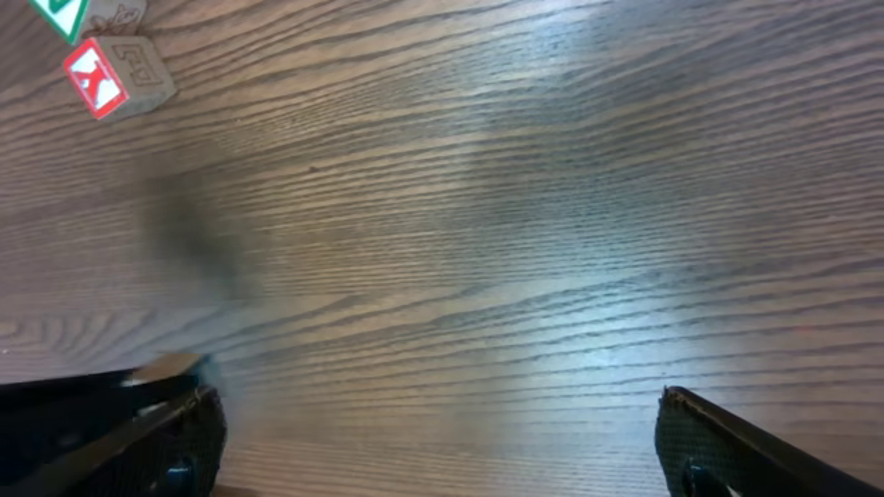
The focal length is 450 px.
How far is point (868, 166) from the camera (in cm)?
16.0
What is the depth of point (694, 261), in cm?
19.2
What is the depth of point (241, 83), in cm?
22.7
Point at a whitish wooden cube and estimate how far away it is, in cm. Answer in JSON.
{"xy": [120, 78], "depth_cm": 21.3}
